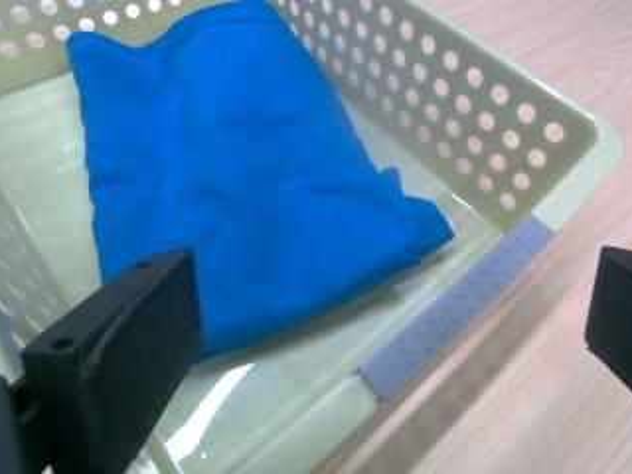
How wide is the grey handle strip located at [455, 307], for grasping purposes?
1.0 centimetres

From the camera, how far is the perforated basket located at [484, 109]?
20.5 centimetres

camera to the grey handle strip located at [455, 307] distance pls
11.9 centimetres

